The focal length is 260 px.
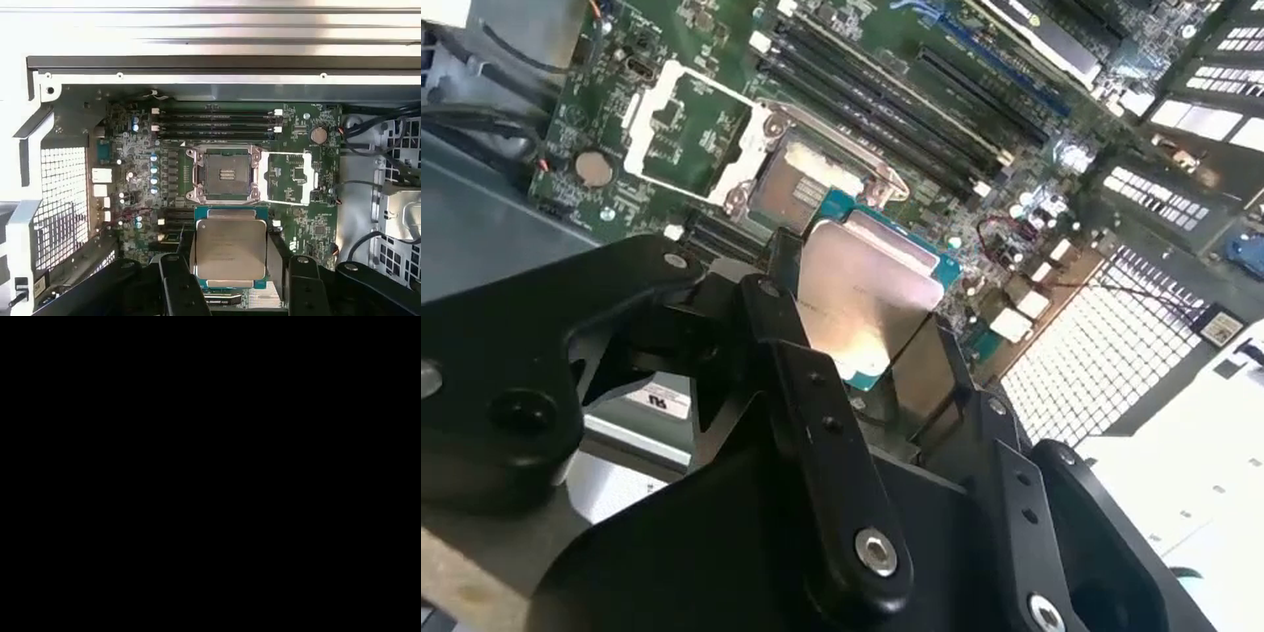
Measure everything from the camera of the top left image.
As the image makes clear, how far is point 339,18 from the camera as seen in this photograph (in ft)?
0.571

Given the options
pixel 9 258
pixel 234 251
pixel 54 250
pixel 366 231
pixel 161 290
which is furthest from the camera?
pixel 366 231

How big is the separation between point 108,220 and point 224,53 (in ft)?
0.819

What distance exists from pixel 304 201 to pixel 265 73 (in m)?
0.180

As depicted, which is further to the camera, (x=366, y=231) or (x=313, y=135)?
(x=366, y=231)

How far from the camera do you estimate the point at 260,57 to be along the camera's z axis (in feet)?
0.577

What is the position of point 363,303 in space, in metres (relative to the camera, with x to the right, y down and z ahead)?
(0.056, 0.053, 0.095)

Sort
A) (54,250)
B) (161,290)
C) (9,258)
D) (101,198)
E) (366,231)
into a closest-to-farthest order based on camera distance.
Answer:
(161,290)
(9,258)
(54,250)
(101,198)
(366,231)

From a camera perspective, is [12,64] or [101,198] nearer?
[12,64]

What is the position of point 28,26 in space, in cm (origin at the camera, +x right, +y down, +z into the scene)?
(-12.5, -9.2, 17.6)

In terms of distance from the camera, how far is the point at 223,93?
11.28 inches

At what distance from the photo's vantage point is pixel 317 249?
341 mm

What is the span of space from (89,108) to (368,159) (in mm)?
345

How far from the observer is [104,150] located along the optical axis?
1.068ft

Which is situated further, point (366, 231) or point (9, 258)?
point (366, 231)

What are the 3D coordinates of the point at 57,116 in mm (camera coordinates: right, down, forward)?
(-121, -35, 204)

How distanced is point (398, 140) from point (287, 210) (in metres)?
0.158

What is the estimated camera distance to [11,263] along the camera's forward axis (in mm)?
188

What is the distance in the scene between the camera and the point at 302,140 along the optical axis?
0.328 meters

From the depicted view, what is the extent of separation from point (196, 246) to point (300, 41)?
15.2cm

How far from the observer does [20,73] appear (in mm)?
178

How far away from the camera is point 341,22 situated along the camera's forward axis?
17.4cm

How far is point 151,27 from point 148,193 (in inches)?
8.30
